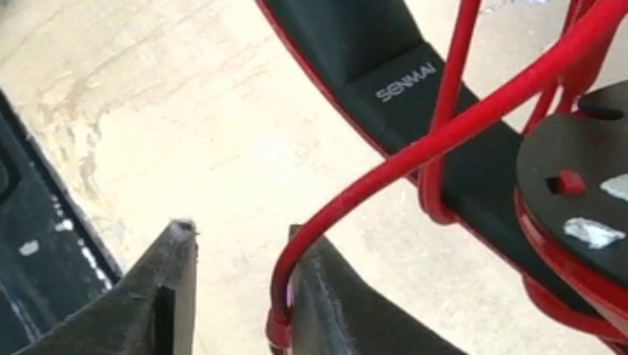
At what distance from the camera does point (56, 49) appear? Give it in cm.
Close to 41.5 centimeters.
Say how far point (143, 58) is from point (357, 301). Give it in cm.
It's about 31.5 centimeters.
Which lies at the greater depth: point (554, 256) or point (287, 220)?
I'd go with point (287, 220).
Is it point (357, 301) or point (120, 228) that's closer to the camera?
The nearer one is point (357, 301).
